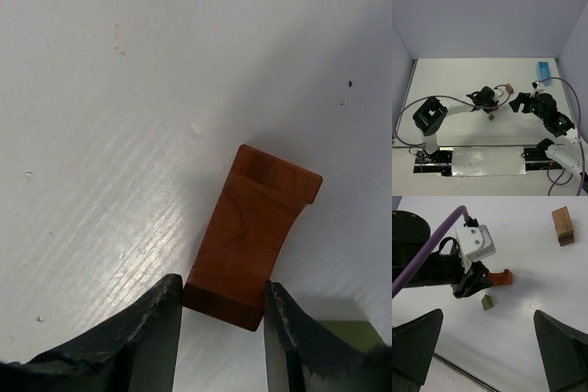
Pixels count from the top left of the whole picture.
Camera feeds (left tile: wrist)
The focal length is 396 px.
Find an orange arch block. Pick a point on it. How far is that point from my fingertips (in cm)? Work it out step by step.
Where the fingertips would meet: pixel (221, 289), depth ≈ 14.9 cm
Orange arch block: pixel (253, 226), depth ≈ 14.6 cm
Forward = object depth - fingertip depth = 14.6 - 14.9 = -0.3 cm
Right of the fingertips ≈ 1.2 cm
Down from the fingertips ≈ -2.3 cm
Total distance = √(forward² + right² + down²) = √((-0.3)² + 1.2² + (-2.3)²) = 2.6 cm
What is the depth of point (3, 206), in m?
0.165
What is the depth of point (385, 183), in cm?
16.0
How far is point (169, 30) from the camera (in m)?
0.150
